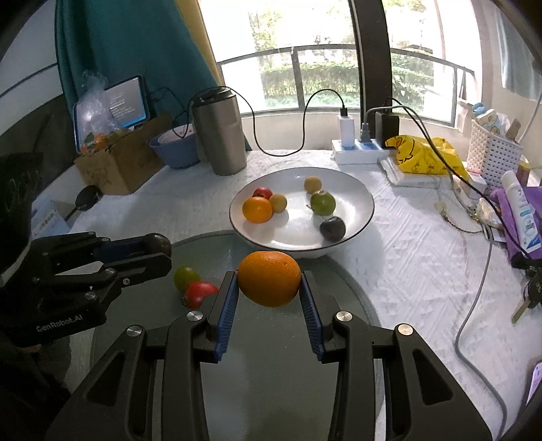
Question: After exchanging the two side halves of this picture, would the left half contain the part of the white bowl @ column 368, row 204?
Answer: yes

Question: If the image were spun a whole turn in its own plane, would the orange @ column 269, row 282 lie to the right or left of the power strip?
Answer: left

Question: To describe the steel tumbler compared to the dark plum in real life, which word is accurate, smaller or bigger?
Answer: bigger

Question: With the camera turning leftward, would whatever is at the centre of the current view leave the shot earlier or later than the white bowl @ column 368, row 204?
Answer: later

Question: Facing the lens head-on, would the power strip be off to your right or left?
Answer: left

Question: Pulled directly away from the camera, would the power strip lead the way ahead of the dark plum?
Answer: yes

